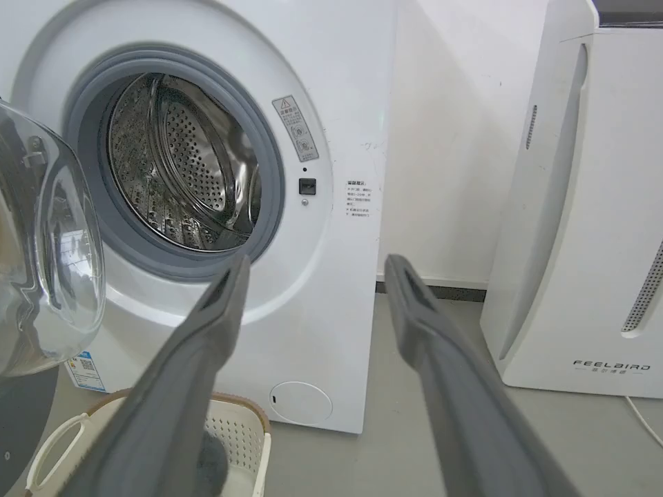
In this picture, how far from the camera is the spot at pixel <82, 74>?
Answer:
42.1 cm.
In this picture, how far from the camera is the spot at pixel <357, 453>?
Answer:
61.8 cm.
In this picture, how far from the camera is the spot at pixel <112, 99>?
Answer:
46.3 cm.
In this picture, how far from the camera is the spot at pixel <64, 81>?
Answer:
42.5 cm.
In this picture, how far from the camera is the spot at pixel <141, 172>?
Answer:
62.2 cm.
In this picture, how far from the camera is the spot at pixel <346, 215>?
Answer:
43.6 cm.
